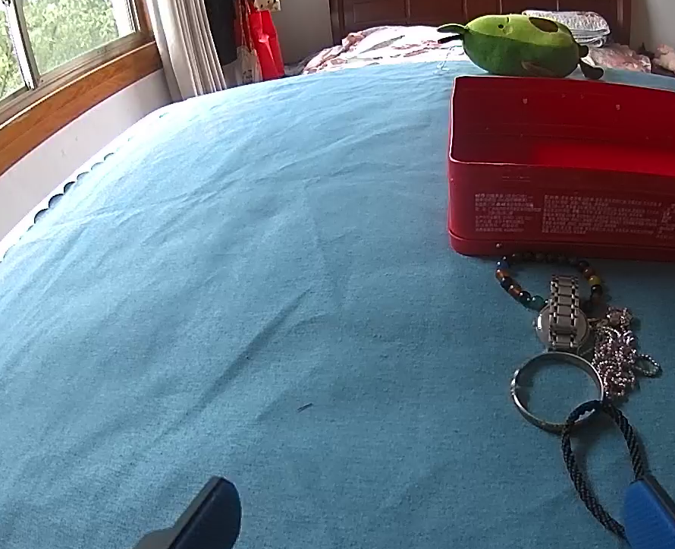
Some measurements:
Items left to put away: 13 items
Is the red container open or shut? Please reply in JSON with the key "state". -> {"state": "open"}
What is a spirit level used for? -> A spirit level is used to check whether a surface is perfectly horizontal or vertical.
Tell me the distance from the camera to the blue tablecloth at [278, 310]. (Unit: meters) -> 0.302
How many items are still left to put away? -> There are 13 items left to put away.
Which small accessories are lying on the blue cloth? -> Beaded bracelet, watch, chain, bangle, dark braided loop
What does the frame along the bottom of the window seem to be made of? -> Wood
